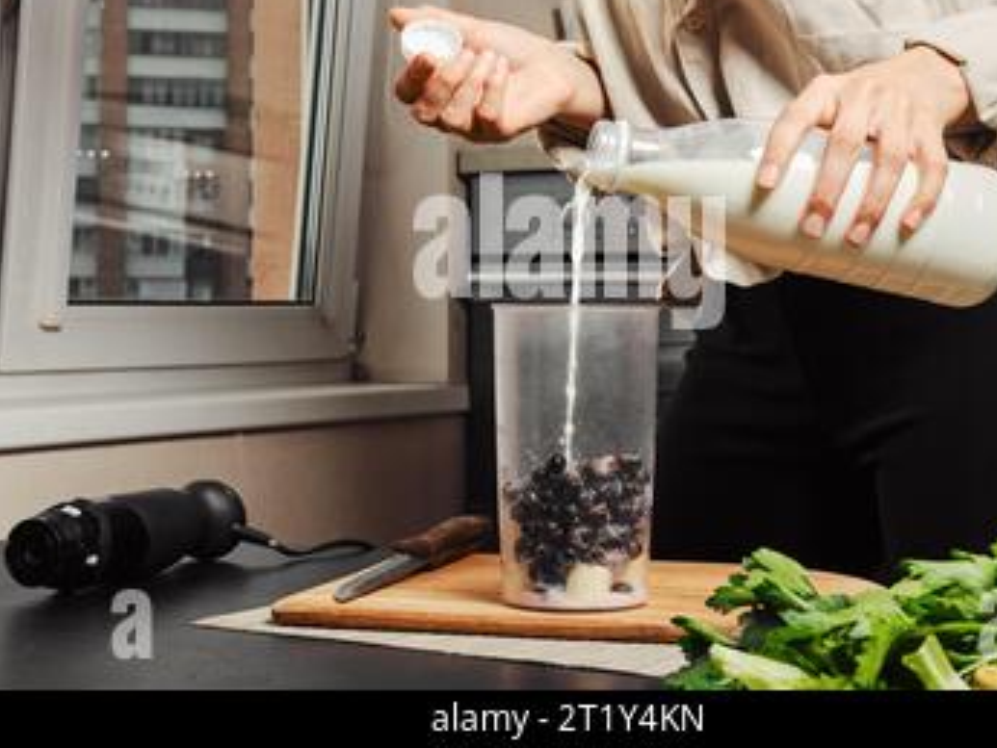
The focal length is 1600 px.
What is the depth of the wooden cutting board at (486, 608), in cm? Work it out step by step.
Edge pixels: (270, 608), (732, 623)
Real size across the view: about 24.8 cm
Size in the image = sqrt((732 - 270)^2 + (623 - 608)^2) = 462 px
Distance = focal length * real size / size in the image = 1600 * 24.8 / 462 = 85.9 cm
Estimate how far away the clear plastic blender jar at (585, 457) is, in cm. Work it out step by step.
Edge pixels: (576, 305), (576, 611)
Real size across the view: about 17.2 cm
Size in the image = 611 - 305 = 306 px
Distance = focal length * real size / size in the image = 1600 * 17.2 / 306 = 89.9 cm
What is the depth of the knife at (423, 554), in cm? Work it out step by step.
Edge pixels: (334, 591), (493, 526)
Real size across the view: about 10.8 cm
Size in the image = sqrt((493 - 334)^2 + (591 - 526)^2) = 172 px
Distance = focal length * real size / size in the image = 1600 * 10.8 / 172 = 100.5 cm
